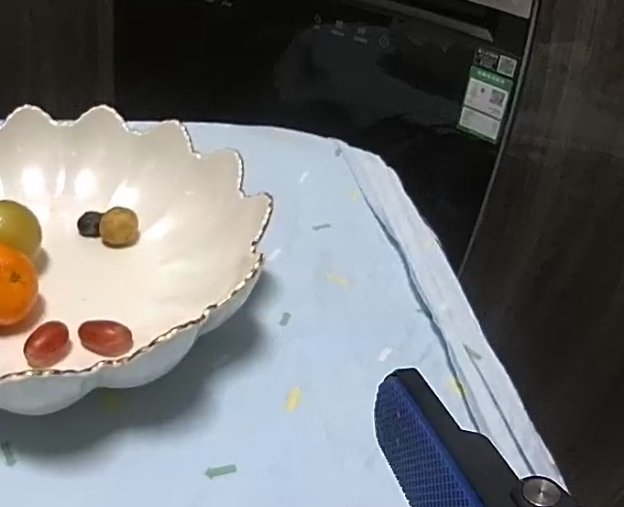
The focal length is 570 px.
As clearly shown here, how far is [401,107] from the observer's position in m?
0.562

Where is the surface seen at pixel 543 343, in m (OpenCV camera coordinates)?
(0.251, 0.096, 0.563)

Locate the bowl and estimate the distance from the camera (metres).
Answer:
[172,261], 0.359 metres

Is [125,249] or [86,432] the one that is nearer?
[86,432]

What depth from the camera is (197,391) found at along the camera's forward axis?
0.946 ft

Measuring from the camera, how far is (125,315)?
0.315 meters

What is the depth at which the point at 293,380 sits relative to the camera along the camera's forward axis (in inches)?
12.01

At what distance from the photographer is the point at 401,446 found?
10.6 cm

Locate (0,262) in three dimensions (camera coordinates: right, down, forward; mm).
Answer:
(-167, 7, 272)

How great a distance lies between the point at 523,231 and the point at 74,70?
2.215ft

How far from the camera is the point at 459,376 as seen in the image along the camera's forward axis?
0.319m

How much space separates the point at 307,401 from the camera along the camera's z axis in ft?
0.961

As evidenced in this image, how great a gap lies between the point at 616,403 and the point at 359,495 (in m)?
0.421

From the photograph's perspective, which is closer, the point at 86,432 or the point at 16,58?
the point at 86,432

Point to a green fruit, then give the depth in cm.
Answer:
[7, 226], 29.8 cm

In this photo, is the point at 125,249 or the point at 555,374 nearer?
the point at 125,249

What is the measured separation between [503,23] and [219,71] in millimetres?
369

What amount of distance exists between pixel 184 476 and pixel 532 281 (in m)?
0.421

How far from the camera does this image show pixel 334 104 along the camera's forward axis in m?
0.606
